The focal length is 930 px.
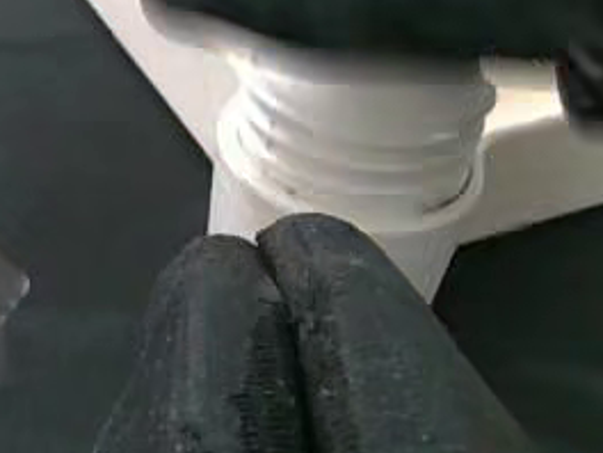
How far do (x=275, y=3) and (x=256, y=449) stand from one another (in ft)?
0.254

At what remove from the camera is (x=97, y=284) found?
0.216 m

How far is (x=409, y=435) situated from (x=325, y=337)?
10 millimetres

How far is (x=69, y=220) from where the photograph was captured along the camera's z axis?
0.759ft

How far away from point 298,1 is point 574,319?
0.447 feet

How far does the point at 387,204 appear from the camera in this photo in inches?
6.72

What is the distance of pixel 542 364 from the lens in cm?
21.9

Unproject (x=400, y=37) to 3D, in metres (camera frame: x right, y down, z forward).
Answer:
(0.013, -0.026, 0.127)

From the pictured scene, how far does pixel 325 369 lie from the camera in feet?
0.227

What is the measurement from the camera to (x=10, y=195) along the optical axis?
234 mm

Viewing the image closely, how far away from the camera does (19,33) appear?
292 mm

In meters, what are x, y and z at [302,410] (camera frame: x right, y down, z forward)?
(0.000, 0.013, 0.068)

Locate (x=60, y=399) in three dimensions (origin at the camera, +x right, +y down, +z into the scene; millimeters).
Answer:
(-50, 35, 191)

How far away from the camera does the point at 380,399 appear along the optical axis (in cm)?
6.7

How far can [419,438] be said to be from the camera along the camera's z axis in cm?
6.5
